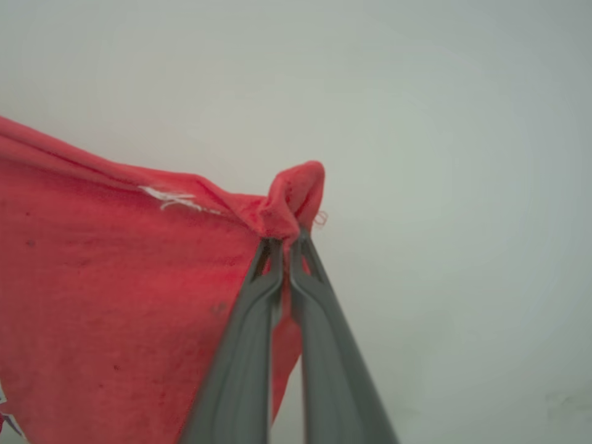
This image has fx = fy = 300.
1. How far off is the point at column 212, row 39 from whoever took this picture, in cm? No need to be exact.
24
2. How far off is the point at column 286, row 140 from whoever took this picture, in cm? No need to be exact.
26
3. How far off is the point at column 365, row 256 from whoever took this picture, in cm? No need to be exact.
29
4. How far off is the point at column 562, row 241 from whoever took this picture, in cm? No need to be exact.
28
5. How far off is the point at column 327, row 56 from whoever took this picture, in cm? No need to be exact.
24
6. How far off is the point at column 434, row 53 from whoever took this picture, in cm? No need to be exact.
24
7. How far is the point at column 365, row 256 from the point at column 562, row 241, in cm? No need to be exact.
18
